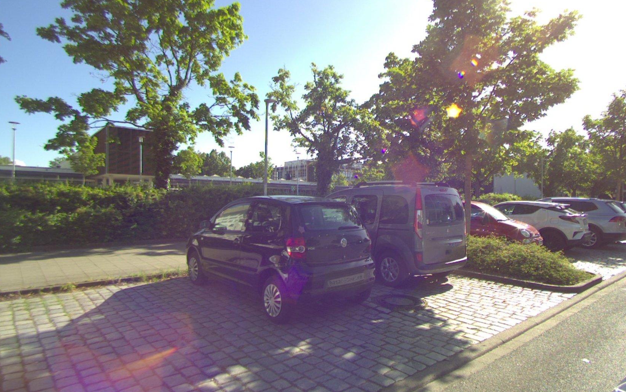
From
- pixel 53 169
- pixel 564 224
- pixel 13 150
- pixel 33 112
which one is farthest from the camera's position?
pixel 53 169

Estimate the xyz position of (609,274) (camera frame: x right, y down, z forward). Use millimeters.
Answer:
(6173, 1571, 7615)

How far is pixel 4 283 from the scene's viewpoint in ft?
20.0

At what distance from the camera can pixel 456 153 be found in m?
9.19

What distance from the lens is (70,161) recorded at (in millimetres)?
26526

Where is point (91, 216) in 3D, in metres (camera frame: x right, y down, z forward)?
(-5.67, 0.50, 9.83)

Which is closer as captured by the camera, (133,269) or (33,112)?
(133,269)

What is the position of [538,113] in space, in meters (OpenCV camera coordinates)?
(4.97, -1.74, 8.15)

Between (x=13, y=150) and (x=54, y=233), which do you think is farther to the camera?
(x=13, y=150)

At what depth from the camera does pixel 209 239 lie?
243 inches

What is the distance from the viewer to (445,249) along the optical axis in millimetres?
6514

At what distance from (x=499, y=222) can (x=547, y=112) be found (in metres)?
2.96

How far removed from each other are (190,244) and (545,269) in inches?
259

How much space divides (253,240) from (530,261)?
18.3 ft

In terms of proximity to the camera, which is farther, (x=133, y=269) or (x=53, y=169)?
(x=53, y=169)

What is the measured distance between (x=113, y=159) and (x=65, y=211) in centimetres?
3121

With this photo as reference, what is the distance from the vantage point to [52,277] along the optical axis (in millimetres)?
6490

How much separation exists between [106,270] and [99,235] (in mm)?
3608

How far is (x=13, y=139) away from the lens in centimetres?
2429

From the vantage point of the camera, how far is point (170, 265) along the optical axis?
7.60 meters

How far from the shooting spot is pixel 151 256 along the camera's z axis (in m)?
8.68

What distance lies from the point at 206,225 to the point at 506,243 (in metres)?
6.33

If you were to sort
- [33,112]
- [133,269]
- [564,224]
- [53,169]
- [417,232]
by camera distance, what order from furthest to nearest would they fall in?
1. [53,169]
2. [33,112]
3. [564,224]
4. [133,269]
5. [417,232]
